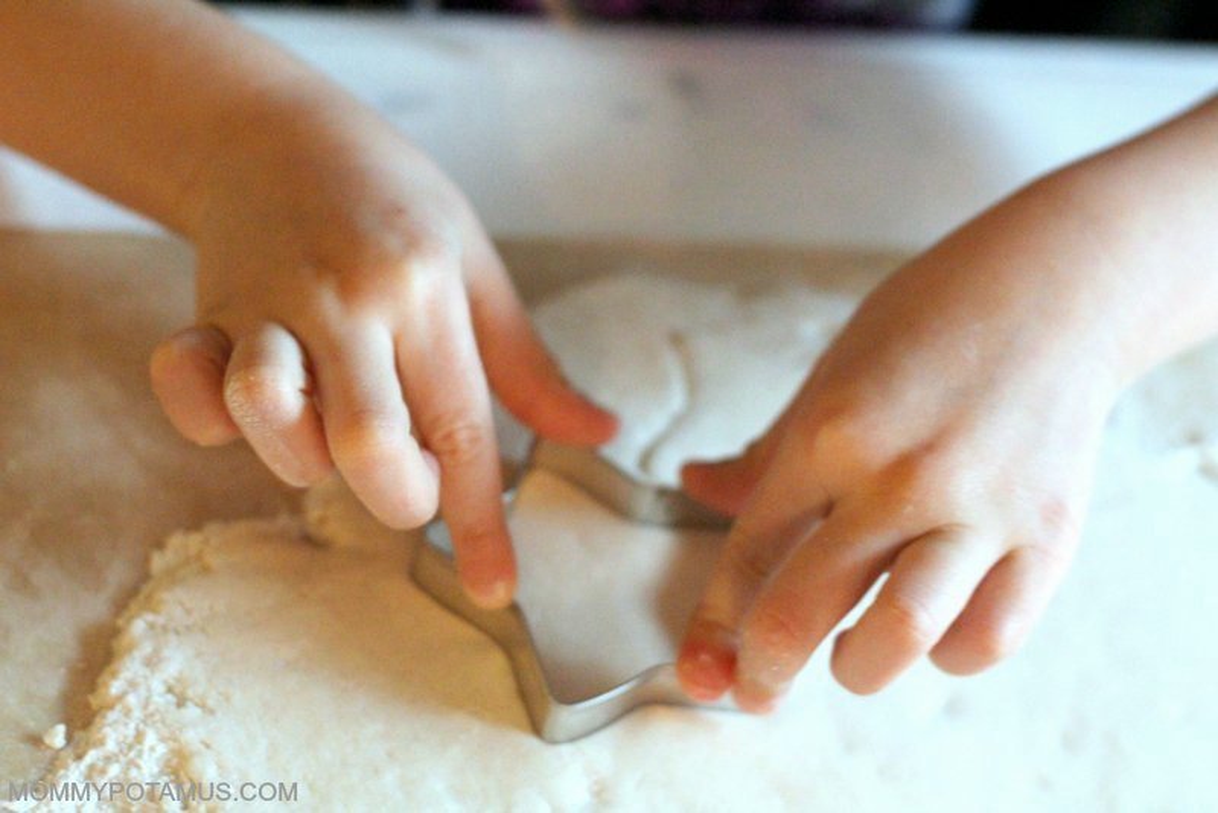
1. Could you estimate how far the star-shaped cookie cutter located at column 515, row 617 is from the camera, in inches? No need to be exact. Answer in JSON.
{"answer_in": 14}
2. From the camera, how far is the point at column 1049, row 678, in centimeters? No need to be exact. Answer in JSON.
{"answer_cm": 38}
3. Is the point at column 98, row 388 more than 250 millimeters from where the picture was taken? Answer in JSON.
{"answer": true}
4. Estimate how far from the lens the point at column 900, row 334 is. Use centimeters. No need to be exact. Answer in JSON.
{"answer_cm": 38}
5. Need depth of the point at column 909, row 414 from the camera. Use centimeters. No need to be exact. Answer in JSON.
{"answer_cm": 36}
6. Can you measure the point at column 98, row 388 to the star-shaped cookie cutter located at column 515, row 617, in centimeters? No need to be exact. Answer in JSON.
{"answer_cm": 12}
